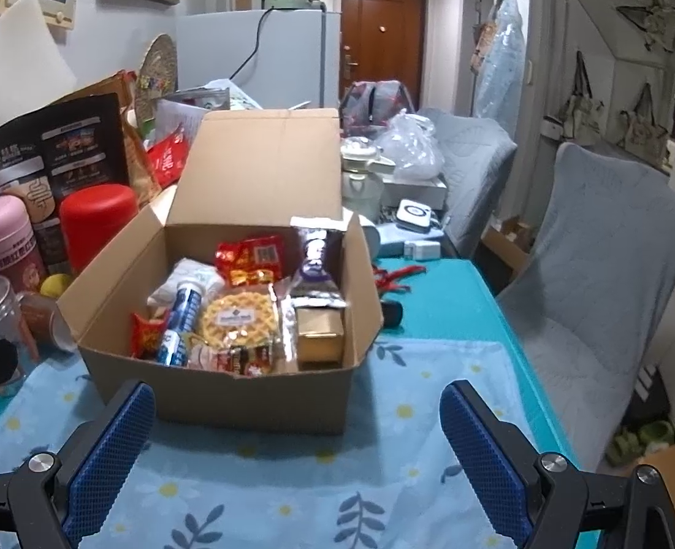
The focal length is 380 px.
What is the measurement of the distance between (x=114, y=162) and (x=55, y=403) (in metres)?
0.334

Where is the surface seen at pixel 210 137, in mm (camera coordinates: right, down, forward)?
(-195, -215, 541)

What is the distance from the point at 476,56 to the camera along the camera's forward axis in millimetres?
2053

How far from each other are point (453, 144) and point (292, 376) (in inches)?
31.23

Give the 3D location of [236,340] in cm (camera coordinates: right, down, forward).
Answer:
(-9.8, 6.5, 35.8)

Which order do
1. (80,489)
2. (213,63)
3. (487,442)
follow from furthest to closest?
(213,63), (487,442), (80,489)

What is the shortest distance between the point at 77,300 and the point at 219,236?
8.57 inches

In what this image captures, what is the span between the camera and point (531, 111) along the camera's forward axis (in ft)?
5.549

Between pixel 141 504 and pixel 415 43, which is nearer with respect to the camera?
pixel 141 504

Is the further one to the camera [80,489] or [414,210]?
[414,210]

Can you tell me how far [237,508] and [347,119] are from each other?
0.839 metres

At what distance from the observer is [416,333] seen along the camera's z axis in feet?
1.461

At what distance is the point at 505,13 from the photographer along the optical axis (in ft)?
5.649

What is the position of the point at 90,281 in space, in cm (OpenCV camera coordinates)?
(-22.8, 0.6, 29.7)

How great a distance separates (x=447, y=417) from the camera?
0.359ft

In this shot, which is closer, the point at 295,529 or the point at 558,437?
the point at 295,529

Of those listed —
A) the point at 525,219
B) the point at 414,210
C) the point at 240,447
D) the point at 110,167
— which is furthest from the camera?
the point at 525,219

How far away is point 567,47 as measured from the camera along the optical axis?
1503 mm

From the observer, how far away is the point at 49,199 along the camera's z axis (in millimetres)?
396

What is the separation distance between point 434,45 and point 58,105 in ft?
12.223

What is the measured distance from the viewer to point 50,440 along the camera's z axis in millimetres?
255

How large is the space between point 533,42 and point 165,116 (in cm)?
188.1

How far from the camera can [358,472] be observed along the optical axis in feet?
0.941
